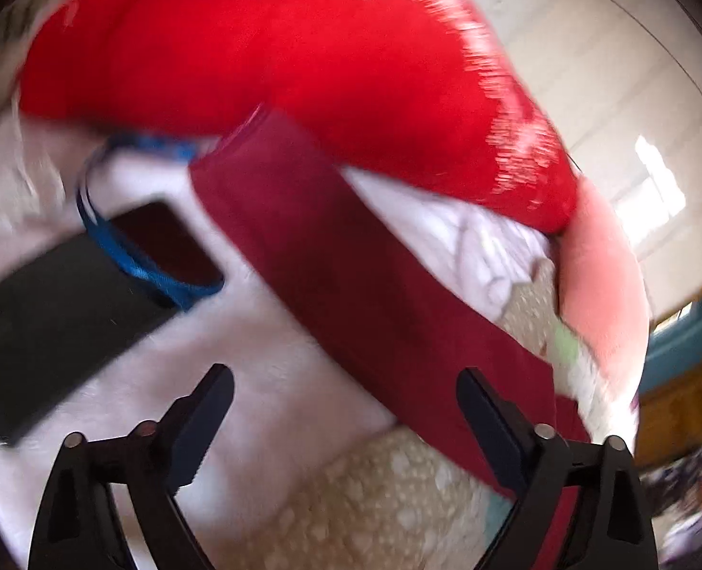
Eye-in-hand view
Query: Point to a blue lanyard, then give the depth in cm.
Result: x=153, y=270, 11.9 cm
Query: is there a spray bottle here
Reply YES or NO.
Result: NO
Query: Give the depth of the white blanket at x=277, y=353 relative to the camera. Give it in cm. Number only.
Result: 14.8
